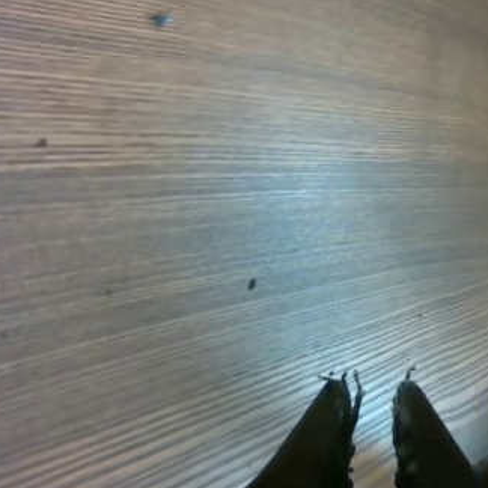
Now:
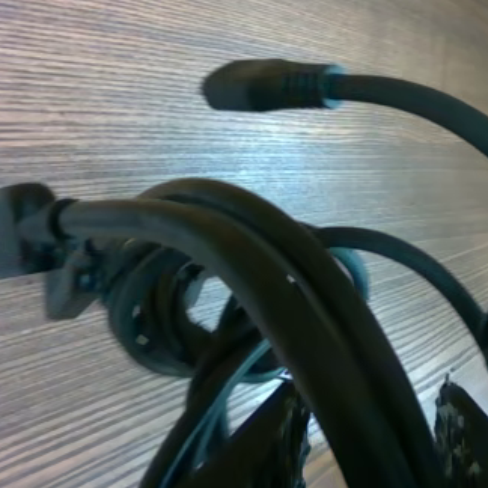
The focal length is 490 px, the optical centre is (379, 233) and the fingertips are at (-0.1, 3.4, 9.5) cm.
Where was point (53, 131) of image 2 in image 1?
[134, 152]
